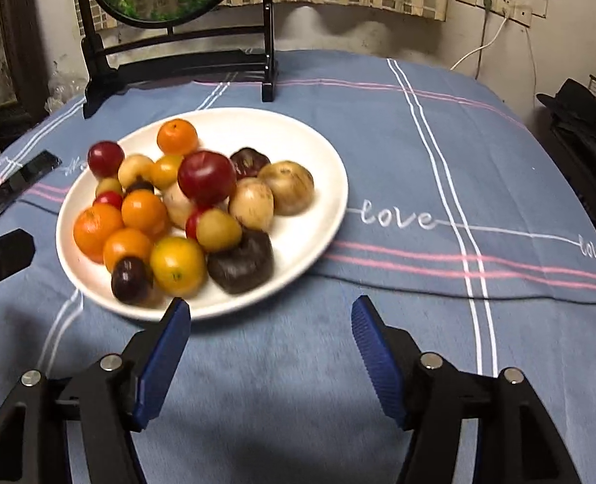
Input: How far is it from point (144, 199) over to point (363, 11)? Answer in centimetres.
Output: Roughly 102.7 cm.
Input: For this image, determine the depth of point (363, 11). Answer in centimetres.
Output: Roughly 80.2 cm.
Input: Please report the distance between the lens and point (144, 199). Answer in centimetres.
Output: Roughly 20.0 cm.
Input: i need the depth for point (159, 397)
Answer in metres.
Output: Roughly 0.074 m.
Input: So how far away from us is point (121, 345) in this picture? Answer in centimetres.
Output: Roughly 17.1 cm.
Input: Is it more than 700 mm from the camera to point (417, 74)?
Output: No.
